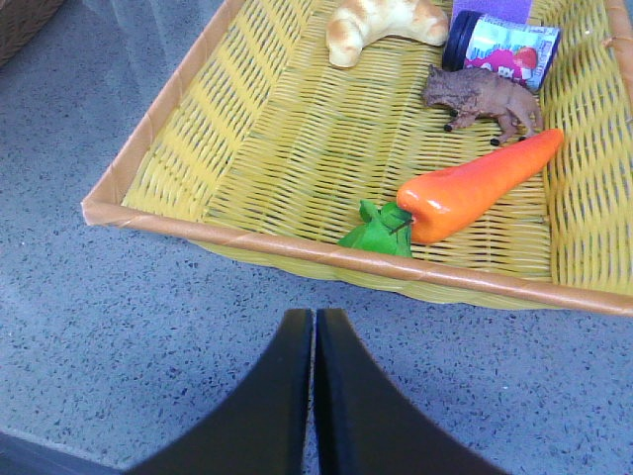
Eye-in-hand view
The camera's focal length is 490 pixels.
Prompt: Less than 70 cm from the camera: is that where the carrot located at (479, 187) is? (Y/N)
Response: Y.

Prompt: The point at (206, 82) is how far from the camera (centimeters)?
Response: Around 32.5 cm.

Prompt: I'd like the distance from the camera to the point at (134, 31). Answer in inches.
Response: Around 18.4 in.

